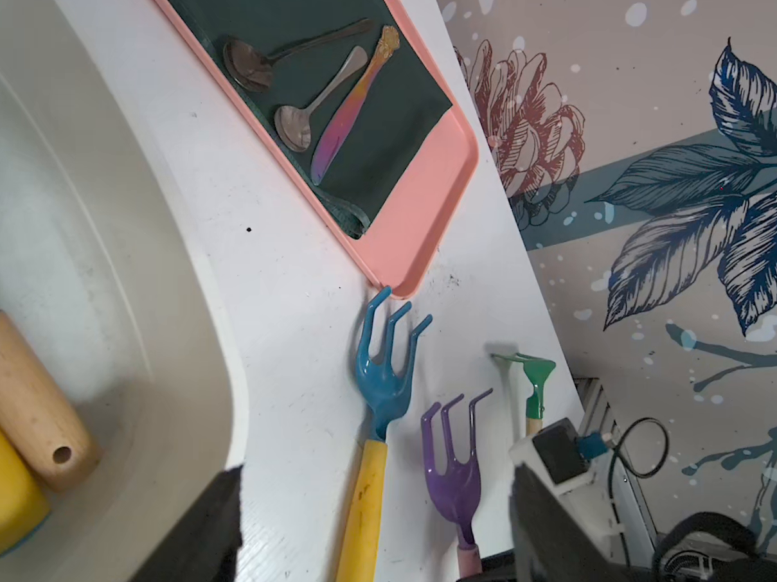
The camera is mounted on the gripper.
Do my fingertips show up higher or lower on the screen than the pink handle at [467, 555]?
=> Higher
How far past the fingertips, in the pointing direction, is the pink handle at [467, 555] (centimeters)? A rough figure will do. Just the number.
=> 14
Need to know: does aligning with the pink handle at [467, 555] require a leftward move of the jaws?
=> No
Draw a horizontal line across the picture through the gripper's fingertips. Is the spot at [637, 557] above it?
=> No
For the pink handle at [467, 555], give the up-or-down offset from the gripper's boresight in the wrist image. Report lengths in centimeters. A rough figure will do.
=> 27 down
